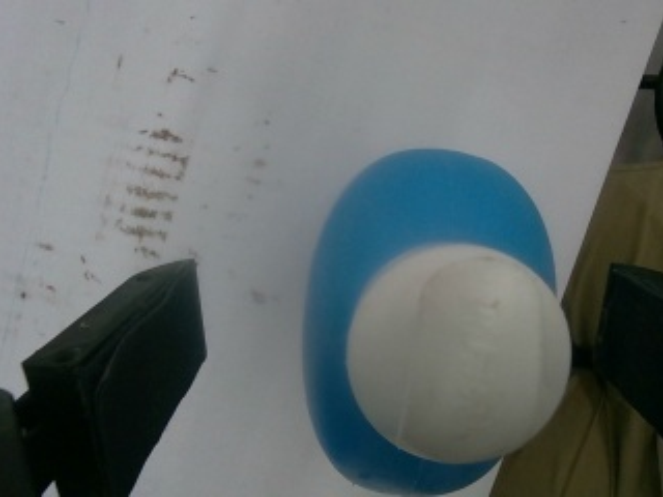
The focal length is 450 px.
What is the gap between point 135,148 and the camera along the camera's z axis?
25.6cm

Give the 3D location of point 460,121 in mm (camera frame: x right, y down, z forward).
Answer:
(71, -70, 244)

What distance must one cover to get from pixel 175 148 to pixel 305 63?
86 mm

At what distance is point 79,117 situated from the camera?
0.26m

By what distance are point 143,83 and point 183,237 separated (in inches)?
3.44

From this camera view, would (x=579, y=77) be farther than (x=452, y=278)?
Yes

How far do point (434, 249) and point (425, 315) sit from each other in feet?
0.04

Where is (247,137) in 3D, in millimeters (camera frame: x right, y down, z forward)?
(-46, -62, 252)

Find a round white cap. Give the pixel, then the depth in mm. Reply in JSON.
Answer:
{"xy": [456, 351], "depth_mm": 61}

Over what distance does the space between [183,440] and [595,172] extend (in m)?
0.28

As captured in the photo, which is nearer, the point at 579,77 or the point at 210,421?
the point at 579,77

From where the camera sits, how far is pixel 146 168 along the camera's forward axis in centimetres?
25.7

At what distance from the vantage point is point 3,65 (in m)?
0.26

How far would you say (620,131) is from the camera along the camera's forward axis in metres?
0.24

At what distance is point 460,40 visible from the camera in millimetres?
241

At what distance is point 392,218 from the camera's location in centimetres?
8.6

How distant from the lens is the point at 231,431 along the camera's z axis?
26.5cm

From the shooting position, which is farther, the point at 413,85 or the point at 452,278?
the point at 413,85
